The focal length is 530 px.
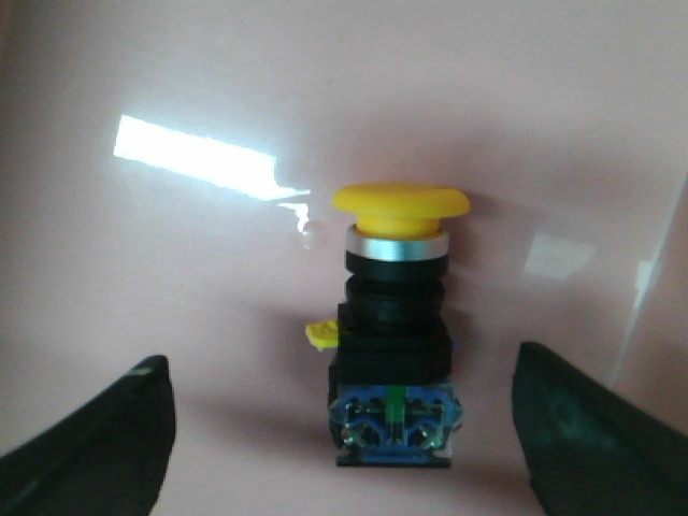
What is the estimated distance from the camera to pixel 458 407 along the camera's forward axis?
0.15 metres

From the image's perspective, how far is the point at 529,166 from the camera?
0.554 ft

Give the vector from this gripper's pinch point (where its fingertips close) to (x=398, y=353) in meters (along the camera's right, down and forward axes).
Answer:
(0.013, -0.003, 0.027)

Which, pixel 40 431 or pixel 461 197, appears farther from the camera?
pixel 40 431

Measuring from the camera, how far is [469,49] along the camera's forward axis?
16.4 cm

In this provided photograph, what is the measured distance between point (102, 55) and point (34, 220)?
5.6 centimetres

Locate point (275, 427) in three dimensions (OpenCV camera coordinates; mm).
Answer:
(-22, 61, 178)

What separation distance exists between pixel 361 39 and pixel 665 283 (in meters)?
0.12

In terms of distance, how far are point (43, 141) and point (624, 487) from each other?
17.2 centimetres

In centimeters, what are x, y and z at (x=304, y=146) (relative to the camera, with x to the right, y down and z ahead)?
(-1.1, -3.1, 16.7)

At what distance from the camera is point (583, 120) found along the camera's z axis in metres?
0.17

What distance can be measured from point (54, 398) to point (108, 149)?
0.273ft

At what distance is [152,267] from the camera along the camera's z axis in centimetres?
17.0

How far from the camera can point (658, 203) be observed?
17.2cm

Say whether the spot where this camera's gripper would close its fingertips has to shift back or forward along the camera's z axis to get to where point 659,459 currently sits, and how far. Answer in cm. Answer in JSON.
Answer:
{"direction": "back", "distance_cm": 4.6}

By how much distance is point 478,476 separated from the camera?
0.597ft

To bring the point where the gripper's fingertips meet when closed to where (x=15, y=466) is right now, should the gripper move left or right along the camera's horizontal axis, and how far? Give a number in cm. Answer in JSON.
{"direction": "left", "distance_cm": 4.8}

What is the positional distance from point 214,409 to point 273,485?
0.03 m

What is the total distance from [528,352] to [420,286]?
0.04 metres

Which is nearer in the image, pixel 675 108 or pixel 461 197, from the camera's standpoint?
pixel 461 197

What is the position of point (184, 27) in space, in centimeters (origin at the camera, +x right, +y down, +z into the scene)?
(-4.7, -6.6, 16.2)

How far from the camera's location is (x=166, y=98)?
6.45 inches

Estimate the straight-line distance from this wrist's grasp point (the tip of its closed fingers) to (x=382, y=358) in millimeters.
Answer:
28

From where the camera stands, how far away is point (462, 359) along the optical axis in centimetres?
17.7
